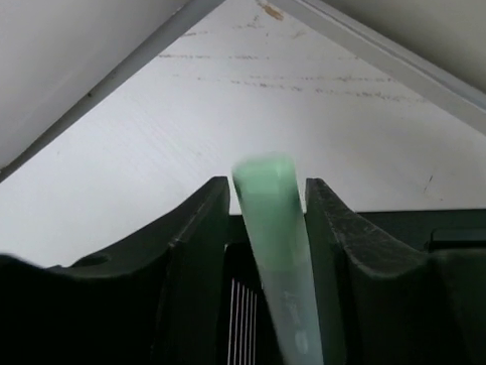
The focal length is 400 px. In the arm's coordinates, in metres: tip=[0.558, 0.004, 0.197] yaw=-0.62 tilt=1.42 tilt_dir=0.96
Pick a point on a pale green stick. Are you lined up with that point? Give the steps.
Pale green stick: at (280, 267)
Spot straight below the gripper: (266, 184)
Offset right in the image ≈ 0.004 m
Offset up in the image ≈ -0.026 m
Image right, in the arm's axes = (cos(yaw), sin(yaw)) = (cos(-0.62), sin(-0.62)) = (0.814, -0.581)
Image up, in the arm's axes = (-sin(yaw), cos(yaw)) = (0.581, 0.814)
Move = offset right × image right + offset up × image up = 0.004 × (0.814, -0.581) + (-0.026) × (0.581, 0.814) = (-0.012, -0.023) m
Goal = tip + move = (0.558, 0.004) + (-0.012, -0.023) = (0.546, -0.019) m
Length of the move = √((-0.012)² + (-0.023)²) = 0.026 m
Lined up (within 0.02 m)? 0.026 ≥ 0.02, so no
